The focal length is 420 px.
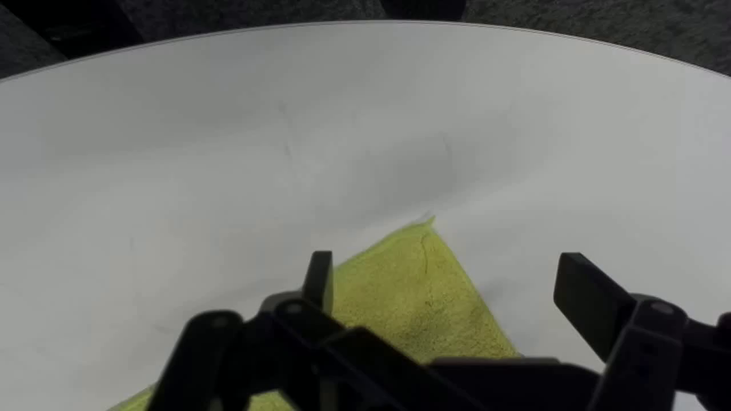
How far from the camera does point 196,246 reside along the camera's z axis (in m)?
0.220

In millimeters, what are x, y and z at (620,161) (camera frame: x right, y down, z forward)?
(157, -29, 261)

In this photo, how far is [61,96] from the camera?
8.57 inches

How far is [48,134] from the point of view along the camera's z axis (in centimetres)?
21.5

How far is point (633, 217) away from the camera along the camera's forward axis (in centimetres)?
25.9

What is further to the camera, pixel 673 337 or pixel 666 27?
pixel 666 27

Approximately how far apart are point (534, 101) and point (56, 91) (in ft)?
0.875

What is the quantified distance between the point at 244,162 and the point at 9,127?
4.60 inches

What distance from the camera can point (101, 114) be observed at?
0.721ft

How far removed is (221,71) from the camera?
0.757 ft

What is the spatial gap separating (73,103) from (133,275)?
96mm

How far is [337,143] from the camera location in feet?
0.775

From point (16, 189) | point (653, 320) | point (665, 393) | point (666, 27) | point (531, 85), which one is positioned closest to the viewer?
point (665, 393)

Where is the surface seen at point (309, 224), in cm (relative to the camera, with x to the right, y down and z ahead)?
(-3.2, 0.9, 23.0)

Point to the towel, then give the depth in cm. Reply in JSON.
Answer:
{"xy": [393, 285], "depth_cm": 23.2}

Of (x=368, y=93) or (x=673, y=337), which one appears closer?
(x=673, y=337)

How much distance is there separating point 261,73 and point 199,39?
0.125 feet

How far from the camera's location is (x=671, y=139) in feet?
0.879
